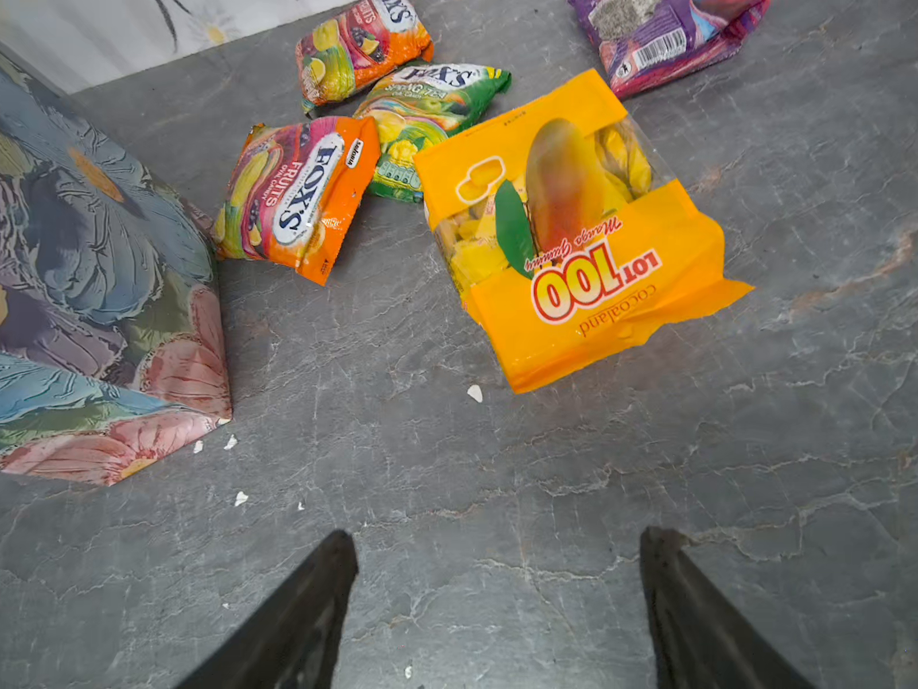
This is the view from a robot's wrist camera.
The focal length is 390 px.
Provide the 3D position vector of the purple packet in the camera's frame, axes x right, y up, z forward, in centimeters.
(12.5, 20.3, 28.6)
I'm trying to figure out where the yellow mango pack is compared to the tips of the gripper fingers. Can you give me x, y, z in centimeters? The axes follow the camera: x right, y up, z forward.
(5.1, 9.3, 11.4)
